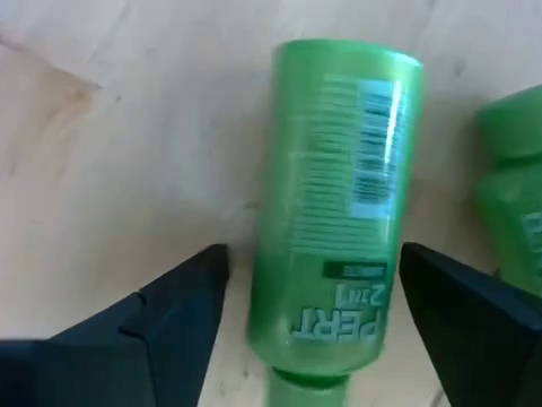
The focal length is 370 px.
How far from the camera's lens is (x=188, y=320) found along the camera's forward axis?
0.247 feet

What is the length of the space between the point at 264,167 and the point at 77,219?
0.175 ft

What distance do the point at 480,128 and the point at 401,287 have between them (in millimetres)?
50

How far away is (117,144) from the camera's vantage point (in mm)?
101

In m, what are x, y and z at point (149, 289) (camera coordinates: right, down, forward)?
(-0.025, 0.018, 0.076)

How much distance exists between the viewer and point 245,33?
99 millimetres

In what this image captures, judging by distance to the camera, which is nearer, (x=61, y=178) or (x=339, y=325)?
(x=339, y=325)

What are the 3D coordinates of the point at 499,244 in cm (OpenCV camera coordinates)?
(5.8, 1.0, 9.0)

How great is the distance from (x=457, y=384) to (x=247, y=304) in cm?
5.6

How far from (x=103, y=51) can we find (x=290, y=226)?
0.069 m

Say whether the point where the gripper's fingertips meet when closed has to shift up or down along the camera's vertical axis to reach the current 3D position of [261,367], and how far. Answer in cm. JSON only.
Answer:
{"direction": "down", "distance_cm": 3.0}

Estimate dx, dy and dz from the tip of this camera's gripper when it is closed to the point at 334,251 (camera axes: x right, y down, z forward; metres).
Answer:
(-0.001, -0.008, -0.030)

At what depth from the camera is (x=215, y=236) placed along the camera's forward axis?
10.4 centimetres

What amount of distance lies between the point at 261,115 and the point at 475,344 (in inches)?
2.92

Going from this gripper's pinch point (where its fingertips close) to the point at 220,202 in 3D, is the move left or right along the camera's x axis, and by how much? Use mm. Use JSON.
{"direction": "left", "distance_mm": 29}

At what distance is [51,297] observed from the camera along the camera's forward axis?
10.4 cm

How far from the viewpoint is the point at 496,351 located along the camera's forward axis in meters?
0.064

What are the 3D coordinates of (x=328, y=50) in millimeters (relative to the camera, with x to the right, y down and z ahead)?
(12, -32, 75)

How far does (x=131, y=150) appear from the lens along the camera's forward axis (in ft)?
0.332

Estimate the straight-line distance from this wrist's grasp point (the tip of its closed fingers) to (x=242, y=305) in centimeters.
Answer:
2.6

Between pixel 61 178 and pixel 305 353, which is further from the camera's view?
pixel 61 178

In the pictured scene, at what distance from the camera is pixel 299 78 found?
77 millimetres

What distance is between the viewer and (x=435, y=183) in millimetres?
104

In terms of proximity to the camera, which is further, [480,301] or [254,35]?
[254,35]
